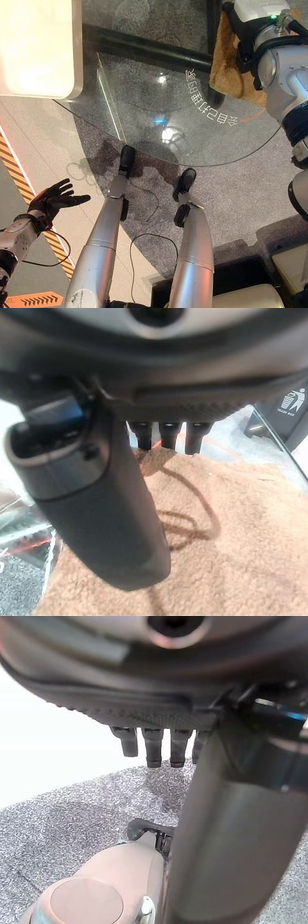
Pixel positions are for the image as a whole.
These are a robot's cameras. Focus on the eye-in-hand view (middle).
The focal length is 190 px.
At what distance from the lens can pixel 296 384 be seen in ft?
0.172

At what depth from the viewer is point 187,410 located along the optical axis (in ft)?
0.210

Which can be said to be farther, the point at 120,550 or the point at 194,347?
the point at 120,550

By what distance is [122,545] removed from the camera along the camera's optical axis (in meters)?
0.073

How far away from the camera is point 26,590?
5.68 inches

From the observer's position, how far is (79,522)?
0.063 metres

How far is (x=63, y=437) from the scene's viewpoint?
0.173 feet

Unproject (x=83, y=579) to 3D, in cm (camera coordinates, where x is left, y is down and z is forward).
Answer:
(4.8, 8.0, 13.1)

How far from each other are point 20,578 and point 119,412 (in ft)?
0.546

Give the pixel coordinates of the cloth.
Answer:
[218,546]

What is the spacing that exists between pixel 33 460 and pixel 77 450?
1.2 centimetres

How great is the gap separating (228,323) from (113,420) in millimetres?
37

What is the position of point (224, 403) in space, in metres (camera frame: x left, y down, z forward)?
(-0.020, -0.017, 0.057)

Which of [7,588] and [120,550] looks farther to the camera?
[7,588]

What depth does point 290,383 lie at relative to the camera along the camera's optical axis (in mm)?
51

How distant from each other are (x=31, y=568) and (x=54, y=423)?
0.159 metres

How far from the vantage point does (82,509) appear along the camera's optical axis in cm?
6.0
